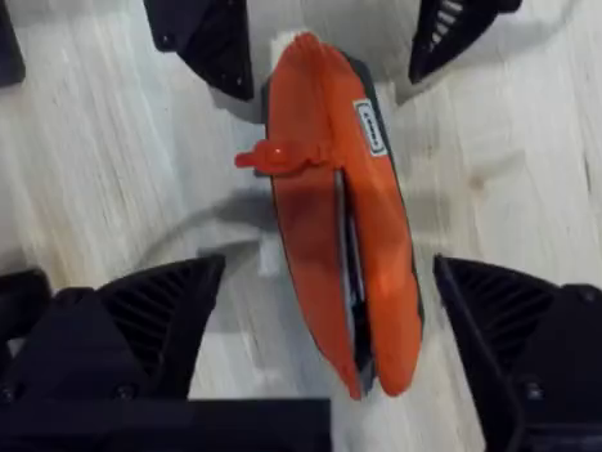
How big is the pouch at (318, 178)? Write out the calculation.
Real span ~ 24.4 cm
Opposite edges: (281, 35), (373, 384)
Span in pixels = sqrt((373 - 281)**2 + (384 - 35)**2) = 361 px
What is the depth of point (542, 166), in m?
0.352
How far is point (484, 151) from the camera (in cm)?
34.9
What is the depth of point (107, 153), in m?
0.335
